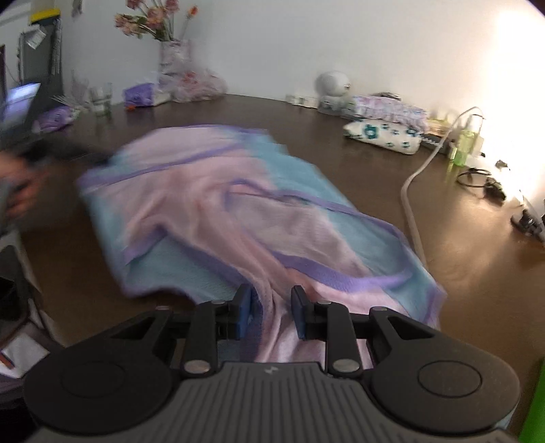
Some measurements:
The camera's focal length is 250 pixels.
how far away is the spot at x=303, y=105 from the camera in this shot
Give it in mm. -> 715
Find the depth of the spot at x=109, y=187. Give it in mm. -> 194
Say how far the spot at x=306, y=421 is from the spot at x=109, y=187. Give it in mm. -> 233
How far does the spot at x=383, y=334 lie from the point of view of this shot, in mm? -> 69
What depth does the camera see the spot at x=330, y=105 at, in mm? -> 664
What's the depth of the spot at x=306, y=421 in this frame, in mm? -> 41
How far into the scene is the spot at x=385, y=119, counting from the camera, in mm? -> 430
